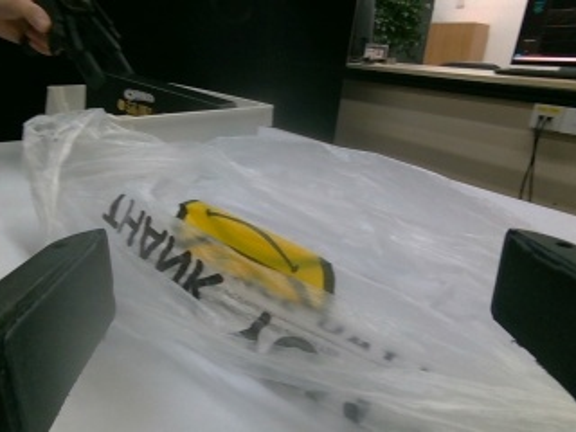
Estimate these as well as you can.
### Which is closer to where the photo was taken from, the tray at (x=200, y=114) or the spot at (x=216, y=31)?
The tray at (x=200, y=114) is closest.

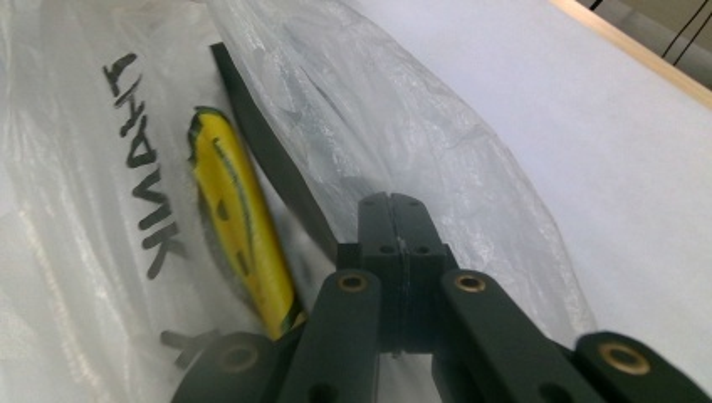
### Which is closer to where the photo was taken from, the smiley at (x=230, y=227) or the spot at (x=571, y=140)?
The smiley at (x=230, y=227) is closest.

